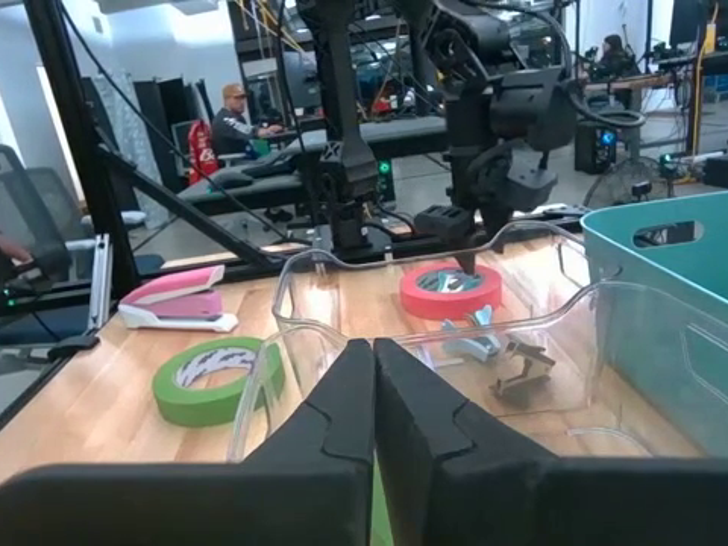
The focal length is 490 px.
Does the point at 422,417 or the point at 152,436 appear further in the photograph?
the point at 152,436

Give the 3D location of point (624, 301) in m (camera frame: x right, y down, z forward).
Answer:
(0.186, 0.020, 0.366)

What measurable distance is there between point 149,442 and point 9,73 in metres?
4.566

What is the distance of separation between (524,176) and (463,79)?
119 mm

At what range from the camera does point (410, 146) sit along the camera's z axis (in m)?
1.187

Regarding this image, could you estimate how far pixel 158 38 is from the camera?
4.594 m

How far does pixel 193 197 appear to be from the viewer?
1.166 m

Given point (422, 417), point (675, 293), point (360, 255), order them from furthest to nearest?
point (360, 255), point (675, 293), point (422, 417)

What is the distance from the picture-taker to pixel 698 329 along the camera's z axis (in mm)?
288

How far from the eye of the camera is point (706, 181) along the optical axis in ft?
12.310

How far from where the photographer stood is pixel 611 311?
0.389m

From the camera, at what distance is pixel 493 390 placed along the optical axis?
402 mm

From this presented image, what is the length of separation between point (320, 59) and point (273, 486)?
0.719 meters

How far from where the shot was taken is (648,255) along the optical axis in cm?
46.2

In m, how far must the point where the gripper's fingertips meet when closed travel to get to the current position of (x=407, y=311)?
0.477

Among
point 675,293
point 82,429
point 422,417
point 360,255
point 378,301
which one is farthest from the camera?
point 360,255

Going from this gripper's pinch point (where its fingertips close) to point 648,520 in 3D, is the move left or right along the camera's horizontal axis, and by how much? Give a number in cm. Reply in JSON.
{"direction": "right", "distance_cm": 1.8}

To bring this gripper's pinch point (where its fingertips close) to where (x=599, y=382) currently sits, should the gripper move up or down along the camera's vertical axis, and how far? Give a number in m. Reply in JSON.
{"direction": "down", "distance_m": 0.069}

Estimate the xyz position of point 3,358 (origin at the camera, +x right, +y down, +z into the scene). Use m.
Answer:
(-1.108, 0.264, 1.427)

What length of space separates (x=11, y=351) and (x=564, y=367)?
1663 millimetres

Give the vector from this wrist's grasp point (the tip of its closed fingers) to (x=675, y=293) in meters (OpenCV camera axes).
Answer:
(0.180, -0.007, 0.193)

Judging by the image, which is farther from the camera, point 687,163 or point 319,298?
point 687,163

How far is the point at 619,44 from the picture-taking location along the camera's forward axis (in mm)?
4360

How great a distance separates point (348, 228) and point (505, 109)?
1.041 ft

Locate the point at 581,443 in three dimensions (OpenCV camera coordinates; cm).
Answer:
(15.1, 11.9, 35.1)

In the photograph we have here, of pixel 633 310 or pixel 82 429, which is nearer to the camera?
pixel 633 310

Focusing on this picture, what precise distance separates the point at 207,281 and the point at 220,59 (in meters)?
4.807
